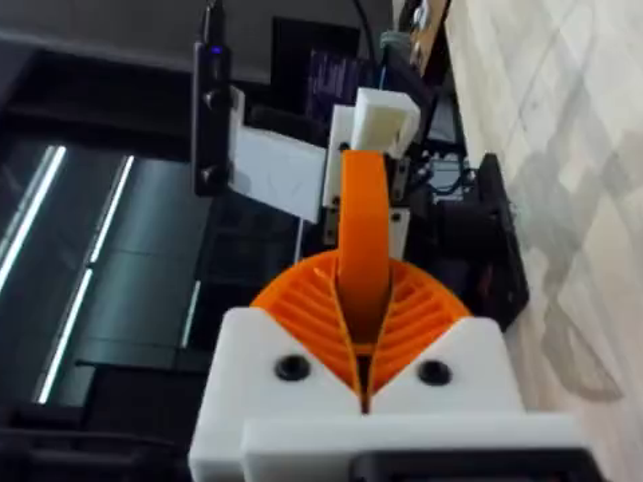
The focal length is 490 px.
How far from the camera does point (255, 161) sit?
1.319 ft

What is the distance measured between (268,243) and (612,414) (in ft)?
10.099

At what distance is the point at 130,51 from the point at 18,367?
2103 mm

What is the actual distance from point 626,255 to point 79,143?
349.4 centimetres

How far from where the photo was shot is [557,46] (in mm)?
431

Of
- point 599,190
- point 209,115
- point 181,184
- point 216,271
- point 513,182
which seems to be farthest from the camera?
point 181,184

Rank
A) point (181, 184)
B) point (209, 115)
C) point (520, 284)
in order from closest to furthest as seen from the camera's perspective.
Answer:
1. point (209, 115)
2. point (520, 284)
3. point (181, 184)

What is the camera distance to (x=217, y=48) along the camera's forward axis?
15.44 inches

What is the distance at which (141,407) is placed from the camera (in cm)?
177.7

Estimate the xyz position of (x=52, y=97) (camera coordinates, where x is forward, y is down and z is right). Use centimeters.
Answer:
(324.3, -92.7, -171.9)

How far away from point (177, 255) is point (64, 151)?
1020 millimetres

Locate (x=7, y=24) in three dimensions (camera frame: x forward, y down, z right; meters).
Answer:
(3.290, -1.408, -2.034)

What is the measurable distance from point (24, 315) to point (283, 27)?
208.6 centimetres

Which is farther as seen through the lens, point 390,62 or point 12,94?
point 12,94

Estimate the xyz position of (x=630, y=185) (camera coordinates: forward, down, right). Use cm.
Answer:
(30.6, -3.6, 20.0)

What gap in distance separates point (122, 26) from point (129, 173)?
37.67 inches

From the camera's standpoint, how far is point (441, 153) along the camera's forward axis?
119.9cm

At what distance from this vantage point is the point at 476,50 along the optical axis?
2.191 ft

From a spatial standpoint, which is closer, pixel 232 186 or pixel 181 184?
pixel 232 186

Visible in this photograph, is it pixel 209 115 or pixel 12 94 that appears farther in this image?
pixel 12 94

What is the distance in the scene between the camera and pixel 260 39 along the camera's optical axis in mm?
3297

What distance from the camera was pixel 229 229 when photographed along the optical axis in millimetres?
3338

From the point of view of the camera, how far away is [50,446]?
36.9 centimetres
